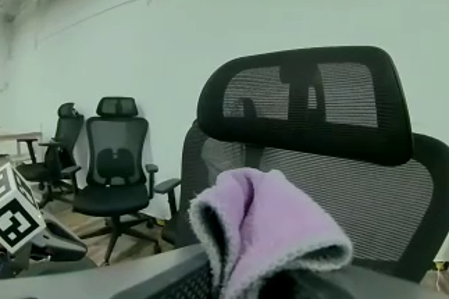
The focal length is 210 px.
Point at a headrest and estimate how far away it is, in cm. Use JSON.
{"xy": [319, 100], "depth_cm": 32.2}
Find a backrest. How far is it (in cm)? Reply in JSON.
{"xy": [389, 185], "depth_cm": 26.6}
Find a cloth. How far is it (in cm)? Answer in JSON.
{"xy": [257, 227], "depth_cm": 8.6}
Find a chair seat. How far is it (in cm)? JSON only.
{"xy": [96, 200], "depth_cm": 120.3}
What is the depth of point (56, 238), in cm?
24.6
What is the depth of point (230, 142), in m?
0.439
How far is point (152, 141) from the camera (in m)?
1.687
